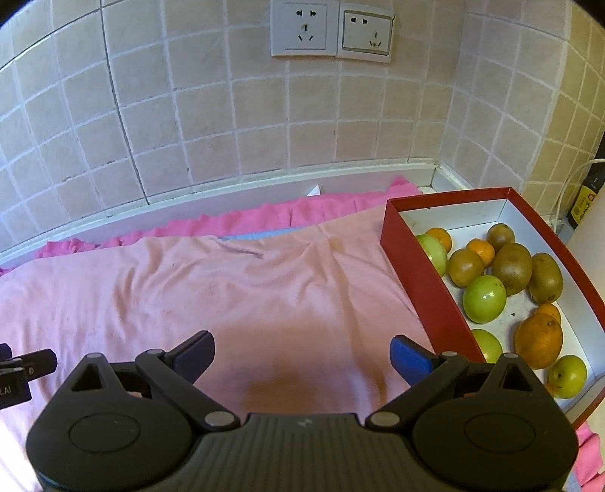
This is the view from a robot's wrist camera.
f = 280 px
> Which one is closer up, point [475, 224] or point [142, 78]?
point [142, 78]
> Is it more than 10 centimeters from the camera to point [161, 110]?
yes
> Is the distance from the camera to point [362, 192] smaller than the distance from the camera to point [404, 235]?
no
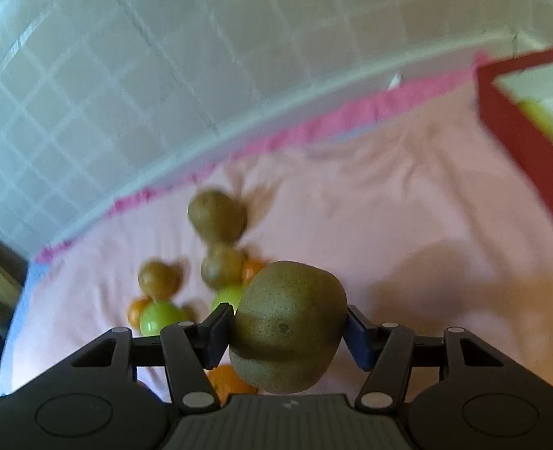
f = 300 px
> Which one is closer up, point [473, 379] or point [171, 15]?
point [473, 379]
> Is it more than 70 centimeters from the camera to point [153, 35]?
no
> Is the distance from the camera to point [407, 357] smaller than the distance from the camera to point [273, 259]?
yes
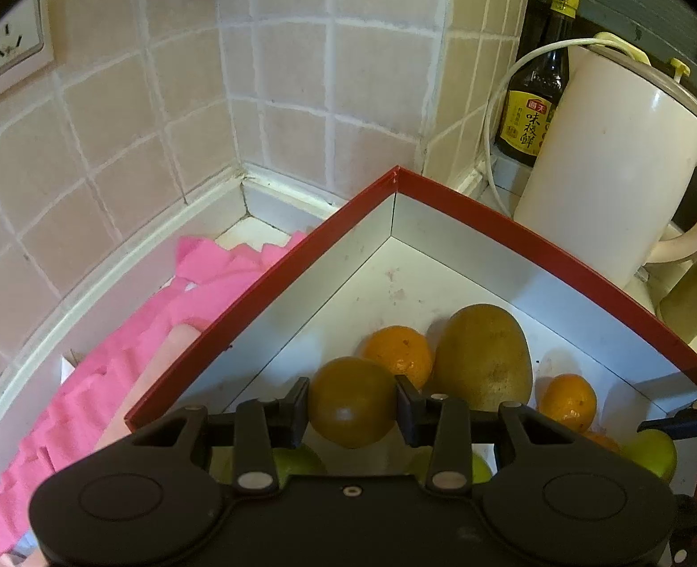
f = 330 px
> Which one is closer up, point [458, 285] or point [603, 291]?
point [603, 291]
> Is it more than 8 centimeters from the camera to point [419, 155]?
yes
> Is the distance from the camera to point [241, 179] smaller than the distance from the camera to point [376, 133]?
no
